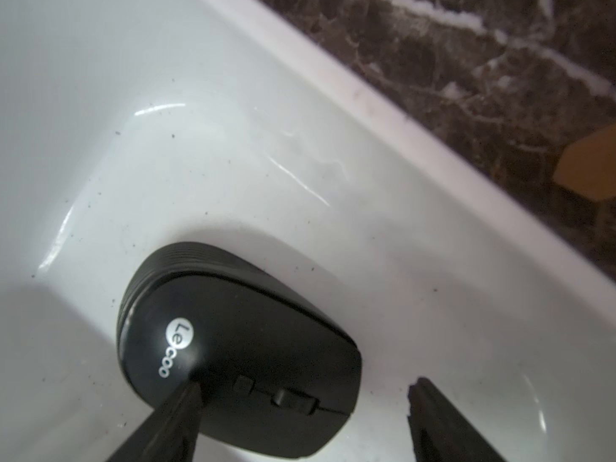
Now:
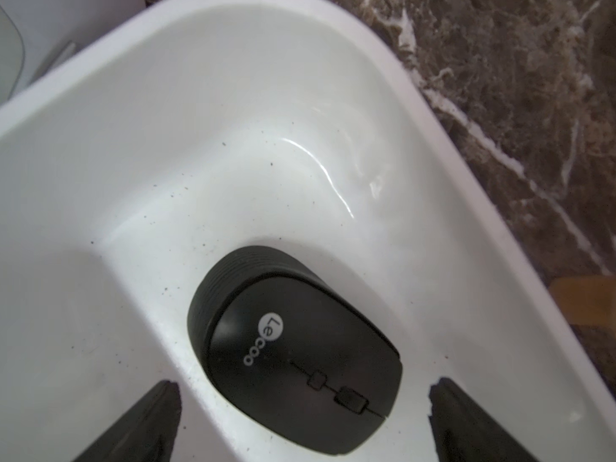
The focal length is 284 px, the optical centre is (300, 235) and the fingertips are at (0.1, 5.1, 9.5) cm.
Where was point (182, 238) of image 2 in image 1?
[112, 245]
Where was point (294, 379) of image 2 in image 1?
[216, 386]
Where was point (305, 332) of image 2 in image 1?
[220, 334]
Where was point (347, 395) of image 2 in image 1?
[287, 396]
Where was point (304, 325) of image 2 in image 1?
[218, 326]
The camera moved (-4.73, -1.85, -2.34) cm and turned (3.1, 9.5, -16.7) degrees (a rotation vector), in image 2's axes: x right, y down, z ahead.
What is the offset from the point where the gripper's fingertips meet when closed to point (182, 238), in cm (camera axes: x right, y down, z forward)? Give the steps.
Same point in image 1: (112, 245)
Lens distortion: small
With the camera's turn undone = (112, 245) rotated by (-3.1, -9.5, 16.7) degrees = (40, 193)
Shift in x = 40 − 182 = -142 px
Pixels from centre = 40 − 300 = -260 px
Depth = (focal length × move right − pixels from centre × move ahead) ÷ shift = (284 × (-4.73) − (-260) × (-2.34)) ÷ (-142) = (-1343.32 − 608.4) ÷ (-142) = -1951.72 ÷ (-142) = 13.7 cm
Right of the camera = (x − centre x) × depth ÷ focal length = (182 − 300) × 13.7 ÷ 284 = -5.7 cm
Down from the camera = (y − centre y) × depth ÷ focal length = (238 − 235) × 13.7 ÷ 284 = 0.1 cm
From the fingertips = (right, down, depth) − fingertips = (-5.7, 0.1, 13.7) − (0.1, 5.1, 9.5) = (-5.8, -5.0, 4.2) cm
Between the fingers? no
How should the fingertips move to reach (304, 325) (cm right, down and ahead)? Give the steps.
Same point in image 1: (218, 326)
Lens distortion: small
With the camera's turn undone = (218, 326) rotated by (-3.1, -9.5, 16.7) degrees = (135, 313)
Shift in x = 135 − 304 = -169 px
Pixels from centre = 135 − 300 = -165 px
Depth = (focal length × move right − pixels from centre × move ahead) ÷ shift = (284 × (-4.73) − (-165) × (-2.34)) ÷ (-169) = (-1343.32 − 386.1) ÷ (-169) = -1729.42 ÷ (-169) = 10.2 cm
Right of the camera ≈ 0.1 cm
Down from the camera ≈ 3.0 cm
From the fingertips = (right, down, depth) − fingertips = (0.1, 3.0, 10.2) − (0.1, 5.1, 9.5) = (0.0, -2.1, 0.7) cm
Between the fingers? no
